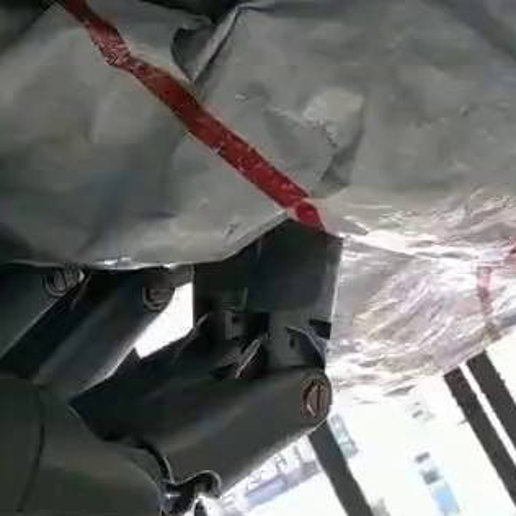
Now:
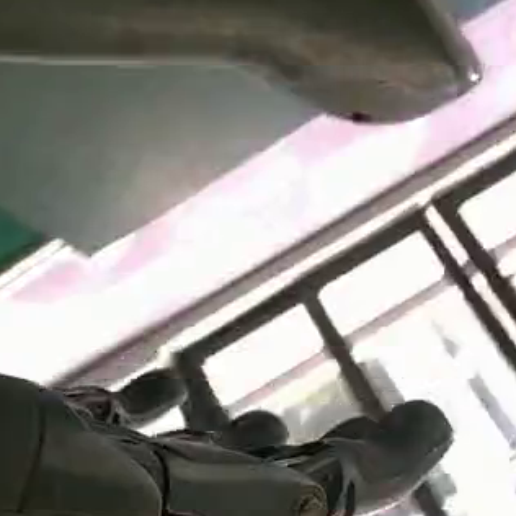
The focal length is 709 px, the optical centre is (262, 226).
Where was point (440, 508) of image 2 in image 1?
[342, 469]
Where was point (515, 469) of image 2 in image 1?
[417, 437]
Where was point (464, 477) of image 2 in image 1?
[370, 442]
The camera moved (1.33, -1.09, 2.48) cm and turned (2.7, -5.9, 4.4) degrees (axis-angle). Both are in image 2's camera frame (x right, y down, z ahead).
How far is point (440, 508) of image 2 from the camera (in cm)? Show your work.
Match in image 1: (342, 469)
Lens distortion: small
Corrected for the turn = (342, 469) rotated by (-2.7, 5.9, -4.4) degrees = (440, 502)
Shift in y = 502 − 508 = -6 px, too small to triangulate
Estimated depth ≈ 279.7 cm
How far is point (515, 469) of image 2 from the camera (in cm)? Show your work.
Match in image 1: (417, 437)
Lens distortion: small
Corrected for the turn = (417, 437) rotated by (-2.7, 5.9, -4.4) degrees = (517, 465)
Shift in y = 465 − 469 = -4 px, too small to triangulate
Estimated depth ≈ 273.6 cm
